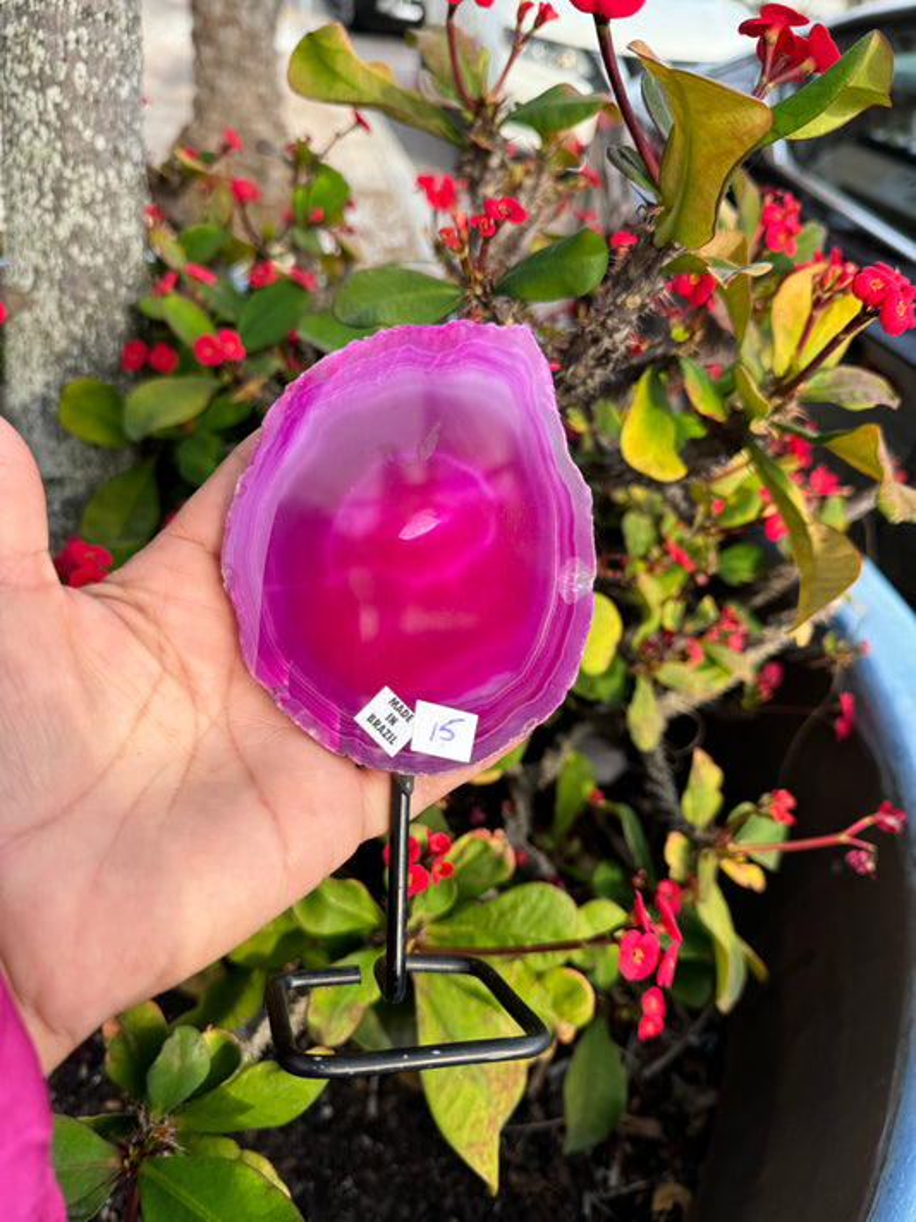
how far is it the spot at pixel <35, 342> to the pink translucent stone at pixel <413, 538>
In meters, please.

0.165 meters

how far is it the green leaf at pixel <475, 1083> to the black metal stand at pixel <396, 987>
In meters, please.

0.047 meters

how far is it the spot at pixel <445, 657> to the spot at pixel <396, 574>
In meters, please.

0.025 meters

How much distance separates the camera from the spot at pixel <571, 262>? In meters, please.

0.293 meters

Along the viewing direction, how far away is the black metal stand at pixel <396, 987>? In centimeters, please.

29.0 centimeters

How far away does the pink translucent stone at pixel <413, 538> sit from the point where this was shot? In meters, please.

0.298 meters

